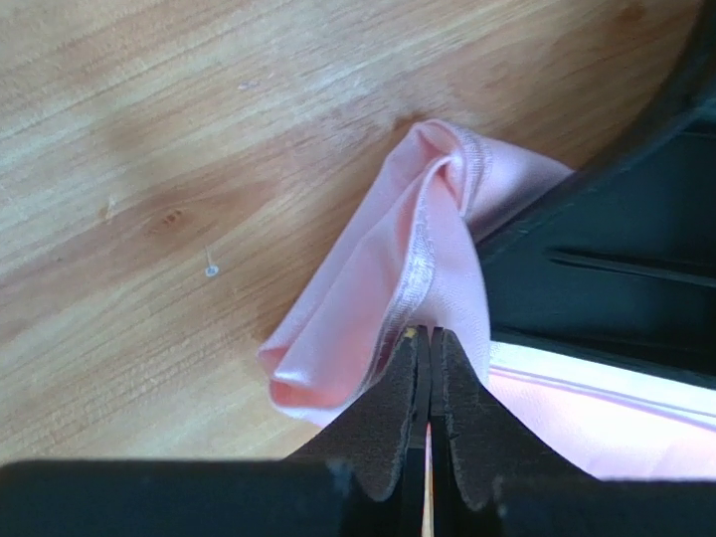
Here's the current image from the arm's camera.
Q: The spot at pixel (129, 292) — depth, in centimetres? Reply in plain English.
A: Estimated at 15.7 centimetres.
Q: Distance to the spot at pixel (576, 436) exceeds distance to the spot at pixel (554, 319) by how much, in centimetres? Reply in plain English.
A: Just about 5.0 centimetres.
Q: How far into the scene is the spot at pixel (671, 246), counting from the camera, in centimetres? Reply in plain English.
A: Roughly 14.6 centimetres from the viewpoint.
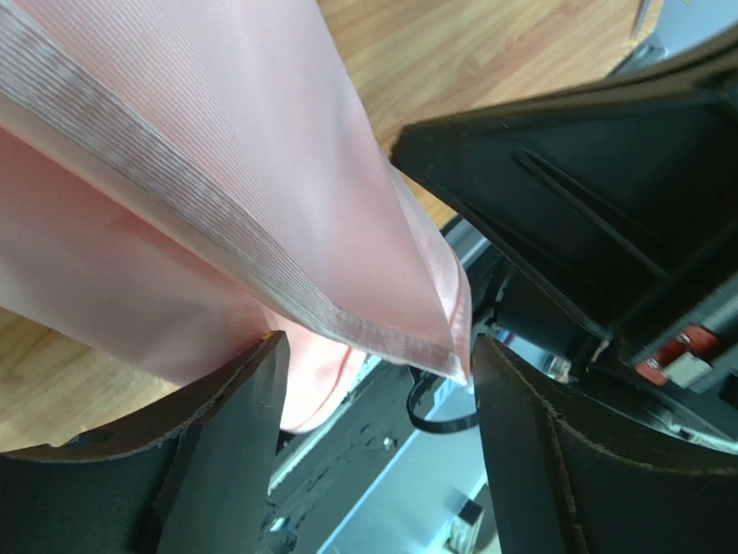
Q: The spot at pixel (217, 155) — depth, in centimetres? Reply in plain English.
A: Estimated at 10.6 centimetres.
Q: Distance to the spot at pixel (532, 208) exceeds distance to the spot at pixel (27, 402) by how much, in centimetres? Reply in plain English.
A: Just about 2.2 centimetres.
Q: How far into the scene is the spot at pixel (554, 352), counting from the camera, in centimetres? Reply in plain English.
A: Roughly 30.3 centimetres from the viewpoint.
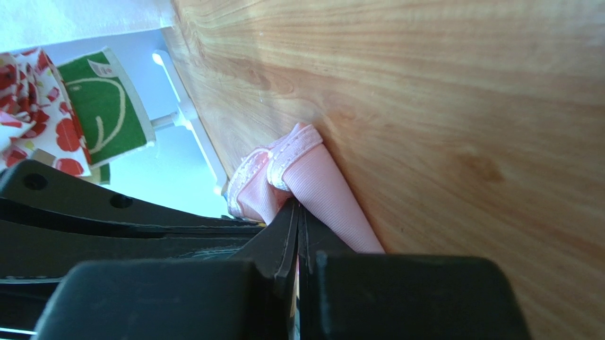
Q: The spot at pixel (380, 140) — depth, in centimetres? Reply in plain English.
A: Estimated at 8.5 centimetres.
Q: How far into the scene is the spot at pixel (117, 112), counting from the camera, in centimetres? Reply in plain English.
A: Roughly 53.7 centimetres from the viewpoint.
